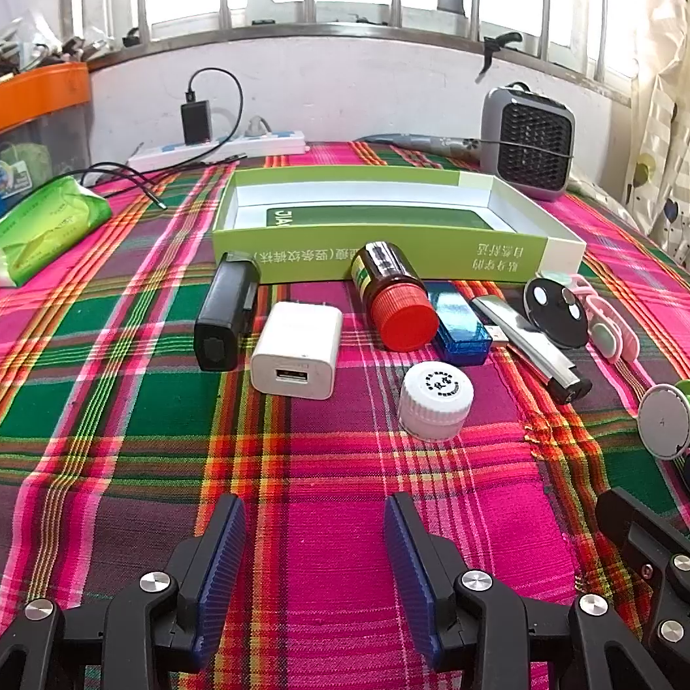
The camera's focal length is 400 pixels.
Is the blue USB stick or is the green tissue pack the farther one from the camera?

For the blue USB stick versus the green tissue pack, the deeper object is the green tissue pack.

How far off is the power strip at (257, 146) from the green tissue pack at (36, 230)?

The distance of the green tissue pack from the power strip is about 33.3 cm.

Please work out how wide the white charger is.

The width across the white charger works out to 3.1 cm.

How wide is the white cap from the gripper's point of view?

Width-wise, the white cap comes in at 2.6 cm.

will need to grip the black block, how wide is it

In reality, the black block is 2.0 cm wide.

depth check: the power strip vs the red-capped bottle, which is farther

Of the power strip and the red-capped bottle, the one farther from the camera is the power strip.

